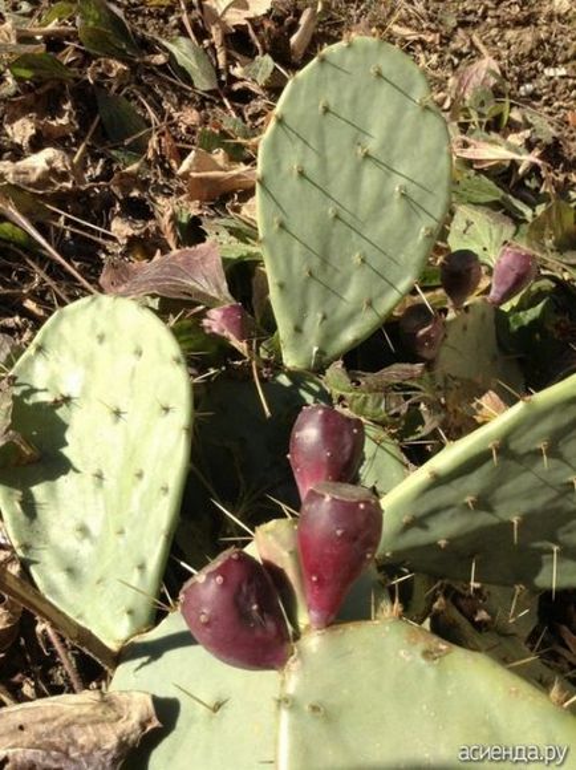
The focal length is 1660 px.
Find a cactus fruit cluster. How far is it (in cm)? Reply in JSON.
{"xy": [312, 564], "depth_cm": 59.5}
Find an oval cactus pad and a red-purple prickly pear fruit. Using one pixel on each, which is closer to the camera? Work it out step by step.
Oval cactus pad: pixel (348, 197), depth ≈ 70.6 cm
Red-purple prickly pear fruit: pixel (336, 544), depth ≈ 58.8 cm
Compare the depths: 58.8 < 70.6
Closer to the camera: red-purple prickly pear fruit
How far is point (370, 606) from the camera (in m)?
0.63
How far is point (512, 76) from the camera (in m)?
0.93
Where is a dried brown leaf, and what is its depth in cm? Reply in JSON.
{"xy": [173, 276], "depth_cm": 73.2}
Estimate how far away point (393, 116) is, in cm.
70.7
